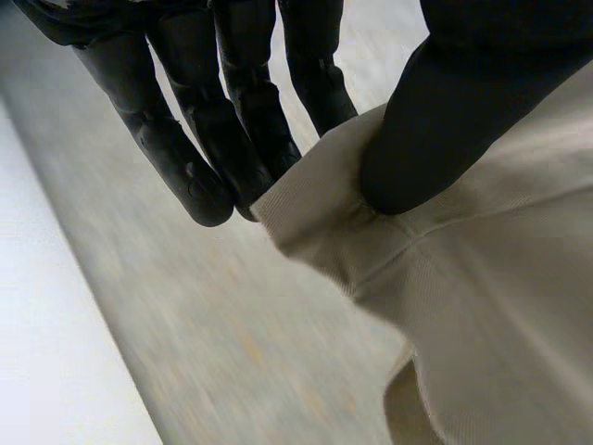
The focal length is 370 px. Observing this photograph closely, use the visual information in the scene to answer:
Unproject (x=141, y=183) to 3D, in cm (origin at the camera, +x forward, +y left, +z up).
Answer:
(73.0, 31.4, 8.6)

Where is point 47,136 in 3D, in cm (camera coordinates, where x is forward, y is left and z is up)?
(77.0, 53.4, 19.0)

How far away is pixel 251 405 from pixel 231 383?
2.11 inches

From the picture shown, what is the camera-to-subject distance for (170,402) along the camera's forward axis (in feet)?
2.227

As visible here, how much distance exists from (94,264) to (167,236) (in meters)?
0.164

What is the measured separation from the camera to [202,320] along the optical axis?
684 mm

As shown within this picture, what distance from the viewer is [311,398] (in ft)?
2.083

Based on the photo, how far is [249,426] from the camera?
64.8 centimetres

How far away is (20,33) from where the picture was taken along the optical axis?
0.801 metres

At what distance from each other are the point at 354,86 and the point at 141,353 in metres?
0.648

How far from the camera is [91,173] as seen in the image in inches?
29.47

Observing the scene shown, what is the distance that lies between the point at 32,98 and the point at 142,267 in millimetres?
455

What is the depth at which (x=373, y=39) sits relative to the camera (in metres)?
0.677

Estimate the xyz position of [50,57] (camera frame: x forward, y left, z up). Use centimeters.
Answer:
(78.9, 54.0, 36.9)

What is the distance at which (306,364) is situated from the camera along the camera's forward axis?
0.643 meters

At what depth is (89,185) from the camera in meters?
0.747

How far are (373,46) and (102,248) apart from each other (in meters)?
0.660

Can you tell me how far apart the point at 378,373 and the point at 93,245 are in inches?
23.76
